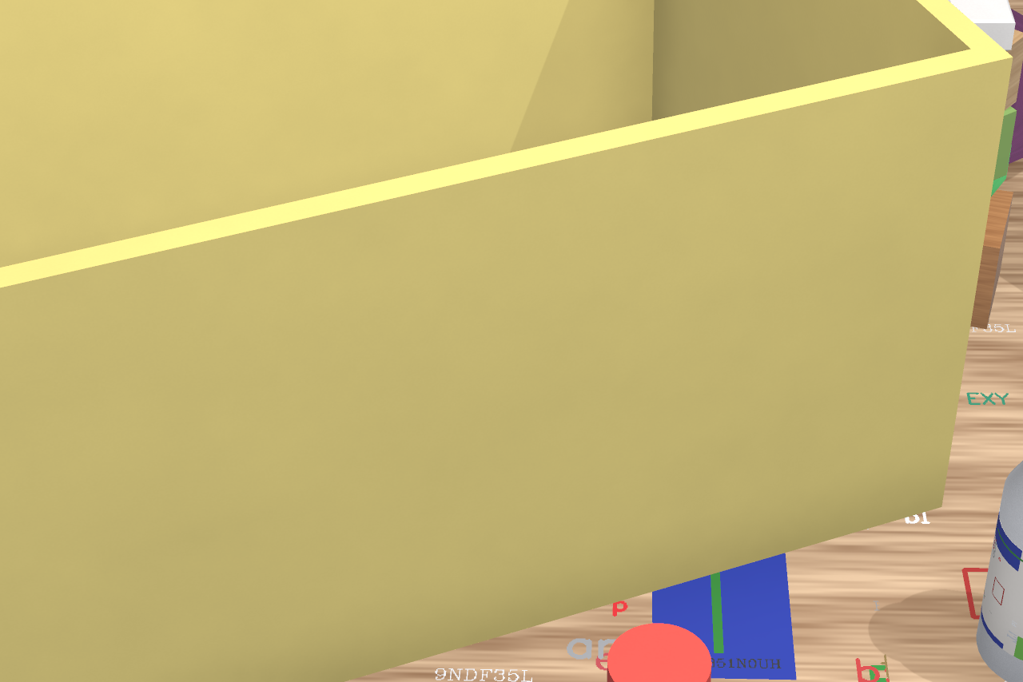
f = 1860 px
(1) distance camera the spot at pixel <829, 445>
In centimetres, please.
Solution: Roughly 74.4 centimeters.
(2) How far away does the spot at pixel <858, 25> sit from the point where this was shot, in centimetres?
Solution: Roughly 73.7 centimeters.
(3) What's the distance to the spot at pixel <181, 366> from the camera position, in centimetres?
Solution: Roughly 60.9 centimeters.
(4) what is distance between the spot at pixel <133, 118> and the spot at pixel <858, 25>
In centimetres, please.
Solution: Roughly 34.8 centimeters.
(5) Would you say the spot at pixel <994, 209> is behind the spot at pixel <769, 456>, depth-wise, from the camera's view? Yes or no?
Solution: Yes.
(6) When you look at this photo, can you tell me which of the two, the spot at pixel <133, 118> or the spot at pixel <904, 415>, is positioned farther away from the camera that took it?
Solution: The spot at pixel <133, 118>.
